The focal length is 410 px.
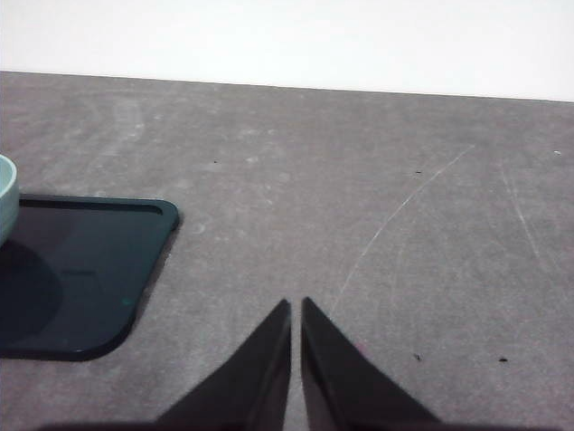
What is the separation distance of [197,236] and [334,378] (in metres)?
0.27

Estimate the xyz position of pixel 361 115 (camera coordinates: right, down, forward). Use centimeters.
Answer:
(10.7, -14.4, 58.6)

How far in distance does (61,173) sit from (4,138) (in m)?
0.13

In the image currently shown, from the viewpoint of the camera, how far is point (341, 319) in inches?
10.57

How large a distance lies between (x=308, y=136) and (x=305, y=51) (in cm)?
20.3

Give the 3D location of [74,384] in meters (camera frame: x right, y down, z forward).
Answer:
(-0.115, 0.092, 0.225)

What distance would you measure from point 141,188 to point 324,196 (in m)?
0.18

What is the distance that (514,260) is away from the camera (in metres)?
0.33

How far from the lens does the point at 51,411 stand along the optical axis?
21.2cm

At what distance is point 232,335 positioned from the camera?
255mm

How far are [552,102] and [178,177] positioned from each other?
62.9cm

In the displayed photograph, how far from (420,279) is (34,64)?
0.70 metres

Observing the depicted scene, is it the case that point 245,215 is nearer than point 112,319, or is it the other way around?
point 112,319

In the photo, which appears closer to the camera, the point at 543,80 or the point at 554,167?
the point at 554,167

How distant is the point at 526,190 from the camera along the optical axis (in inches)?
16.57

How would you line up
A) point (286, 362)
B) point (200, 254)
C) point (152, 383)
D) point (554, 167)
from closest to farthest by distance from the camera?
point (286, 362) → point (152, 383) → point (200, 254) → point (554, 167)

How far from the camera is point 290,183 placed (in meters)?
0.42

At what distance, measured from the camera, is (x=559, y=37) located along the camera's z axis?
0.62 metres

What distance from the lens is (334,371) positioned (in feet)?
0.27

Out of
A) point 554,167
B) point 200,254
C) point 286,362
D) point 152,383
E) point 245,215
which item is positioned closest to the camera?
point 286,362

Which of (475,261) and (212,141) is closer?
(475,261)

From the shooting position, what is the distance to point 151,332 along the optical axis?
0.838ft

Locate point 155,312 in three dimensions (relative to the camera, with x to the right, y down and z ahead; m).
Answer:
(-0.086, 0.064, 0.269)
